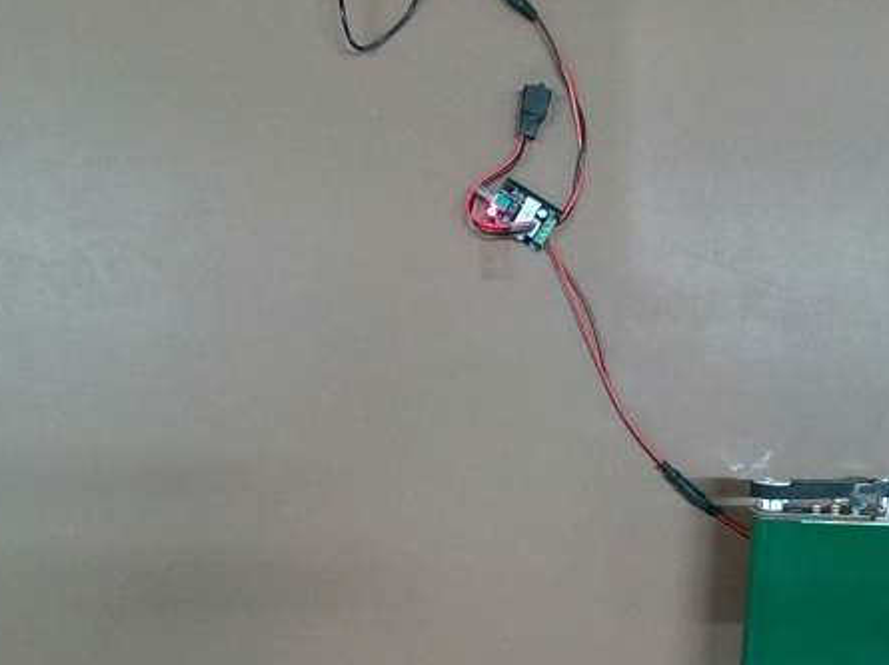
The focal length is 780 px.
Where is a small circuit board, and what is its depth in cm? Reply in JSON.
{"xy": [514, 206], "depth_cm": 57.2}
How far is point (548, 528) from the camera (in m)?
0.609
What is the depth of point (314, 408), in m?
0.596
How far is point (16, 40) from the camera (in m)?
0.563
